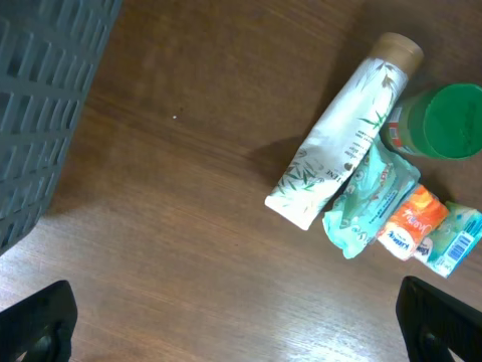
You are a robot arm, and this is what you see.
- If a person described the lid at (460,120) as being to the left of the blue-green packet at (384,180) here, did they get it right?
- no
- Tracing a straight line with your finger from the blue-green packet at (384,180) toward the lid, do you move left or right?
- right
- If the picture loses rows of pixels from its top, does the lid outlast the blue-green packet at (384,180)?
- no
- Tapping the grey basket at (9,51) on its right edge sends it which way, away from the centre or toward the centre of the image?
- away from the centre
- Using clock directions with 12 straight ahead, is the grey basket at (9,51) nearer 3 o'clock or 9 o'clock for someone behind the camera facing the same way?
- 9 o'clock
